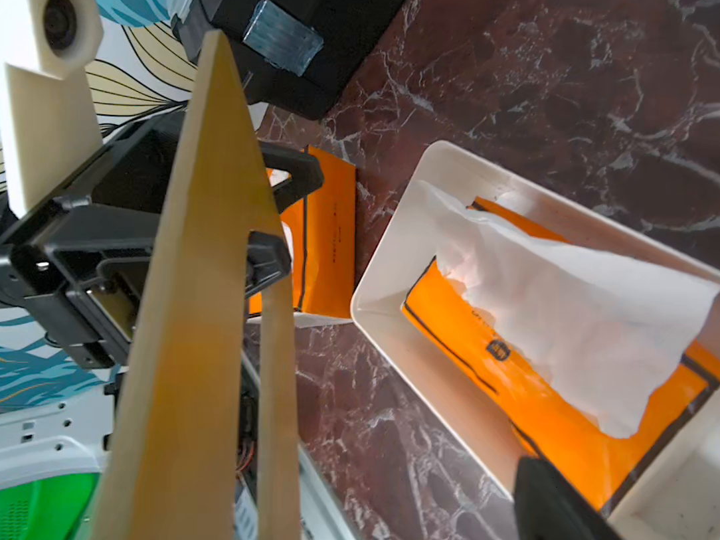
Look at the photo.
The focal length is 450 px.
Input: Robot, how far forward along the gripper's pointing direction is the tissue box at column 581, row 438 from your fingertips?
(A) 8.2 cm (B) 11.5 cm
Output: A
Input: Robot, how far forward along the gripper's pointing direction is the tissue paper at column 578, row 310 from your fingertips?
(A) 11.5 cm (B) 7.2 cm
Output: A
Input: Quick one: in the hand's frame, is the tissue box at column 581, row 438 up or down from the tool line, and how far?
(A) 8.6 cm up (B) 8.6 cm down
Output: B
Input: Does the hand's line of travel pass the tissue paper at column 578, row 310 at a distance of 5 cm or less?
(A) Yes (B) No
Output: B
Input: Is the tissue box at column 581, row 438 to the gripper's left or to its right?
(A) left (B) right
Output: B
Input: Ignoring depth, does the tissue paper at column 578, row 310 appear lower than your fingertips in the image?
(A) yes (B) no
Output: B
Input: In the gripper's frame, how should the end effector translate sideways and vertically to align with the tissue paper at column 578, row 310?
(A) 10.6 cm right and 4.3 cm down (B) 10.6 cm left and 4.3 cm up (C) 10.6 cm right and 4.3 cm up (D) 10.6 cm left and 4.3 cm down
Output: A
